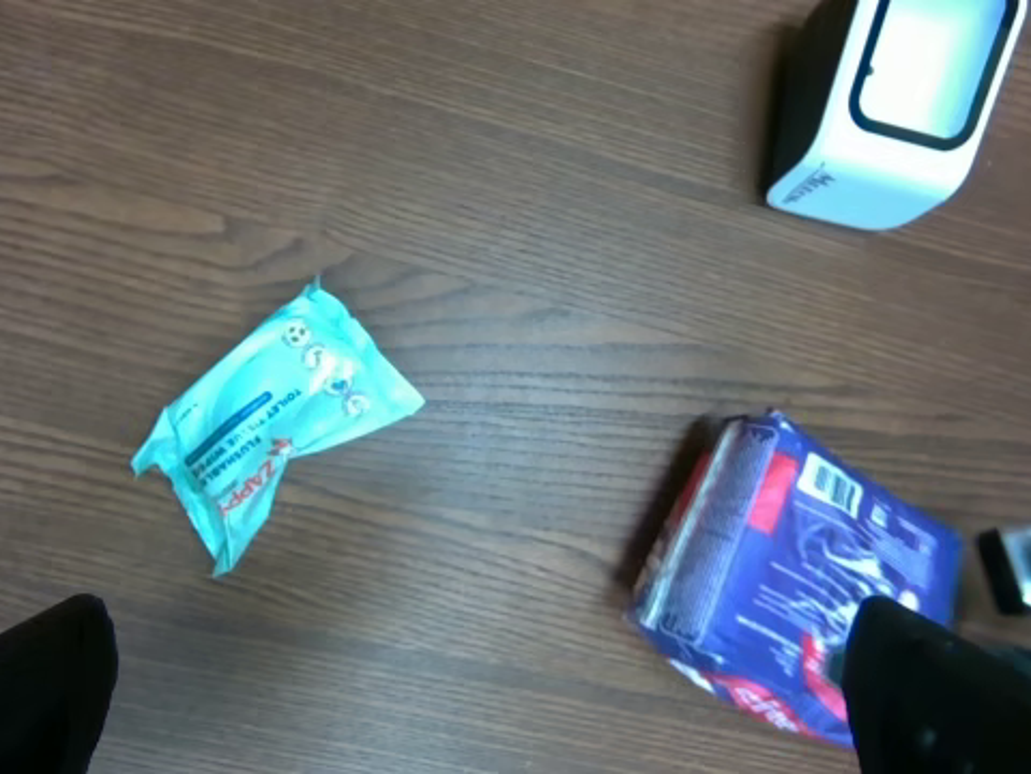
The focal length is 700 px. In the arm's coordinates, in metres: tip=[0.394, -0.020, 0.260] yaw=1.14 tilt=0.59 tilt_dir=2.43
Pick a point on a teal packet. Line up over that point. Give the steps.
Teal packet: at (303, 388)
Spot straight below the gripper: (367, 506)
Gap right in the picture ≈ -0.033 m
Gap up in the picture ≈ 0.057 m
Picture right, in the arm's axes = (cos(yaw), sin(yaw)) = (cos(1.14), sin(1.14)) = (0.418, 0.909)
Picture up, in the arm's axes = (-sin(yaw), cos(yaw)) = (-0.909, 0.418)
Move = gap right * picture right + gap up * picture up = -0.033 * (0.418, 0.909) + 0.057 * (-0.909, 0.418) = (-0.066, -0.006) m
Target = tip + move = (0.394, -0.020) + (-0.066, -0.006) = (0.328, -0.026) m
Length of the move = sqrt((-0.066)^2 + (-0.006)^2) = 0.066 m
Lined up already (within 0.02 m)? 0.066 >= 0.02, so no
